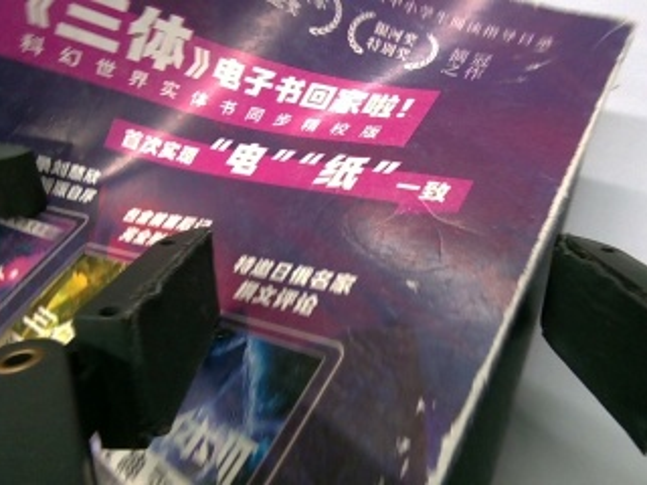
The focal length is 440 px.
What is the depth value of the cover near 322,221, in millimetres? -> 118 millimetres.
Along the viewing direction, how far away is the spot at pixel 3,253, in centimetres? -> 14.2 centimetres.
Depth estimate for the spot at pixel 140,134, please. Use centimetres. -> 15.4 centimetres.
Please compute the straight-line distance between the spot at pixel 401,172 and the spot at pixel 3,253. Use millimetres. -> 126 millimetres.
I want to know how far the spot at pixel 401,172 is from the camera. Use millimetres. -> 120 millimetres.
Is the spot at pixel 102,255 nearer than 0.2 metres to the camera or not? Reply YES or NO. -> YES.
